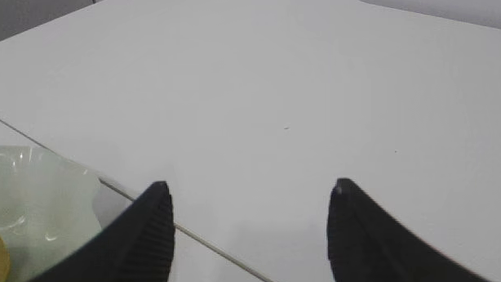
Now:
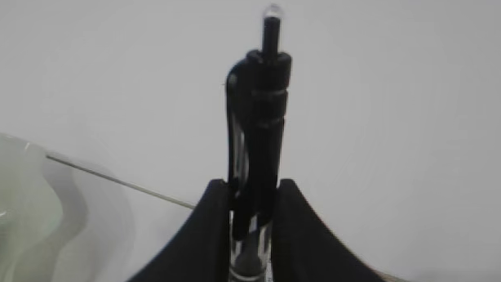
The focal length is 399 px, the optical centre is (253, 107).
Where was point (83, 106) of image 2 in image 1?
[147, 135]
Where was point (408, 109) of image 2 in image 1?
[500, 182]
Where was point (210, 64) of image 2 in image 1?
[277, 104]
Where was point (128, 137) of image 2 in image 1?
[184, 173]
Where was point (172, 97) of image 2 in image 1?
[234, 136]
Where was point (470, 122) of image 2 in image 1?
out of view
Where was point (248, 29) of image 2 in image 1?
[321, 71]
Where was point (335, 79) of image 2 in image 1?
[413, 136]
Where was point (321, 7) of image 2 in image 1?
[403, 54]
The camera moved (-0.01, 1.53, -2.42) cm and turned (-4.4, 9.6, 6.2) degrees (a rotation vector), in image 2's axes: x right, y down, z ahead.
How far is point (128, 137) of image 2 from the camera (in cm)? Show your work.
Same point in image 1: (184, 173)
Lens distortion: small
Corrected for the turn = (184, 173) rotated by (4.4, -9.6, -6.2) degrees = (120, 155)
Disparity in y = 155 - 137 = 18 px
Pixels from centre = 155 - 107 = 48 px
Depth = (focal length * move down - pixels from centre * move ahead) / disparity = (399 * 1.53 - 48 * (-2.42)) / 18 = (610.47 - (-116.16)) / 18 = 726.63 / 18 = 40.4 cm
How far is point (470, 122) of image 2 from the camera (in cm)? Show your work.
Same point in image 1: out of view, so can't triangulate
Depth by eye ~ 41.7 cm
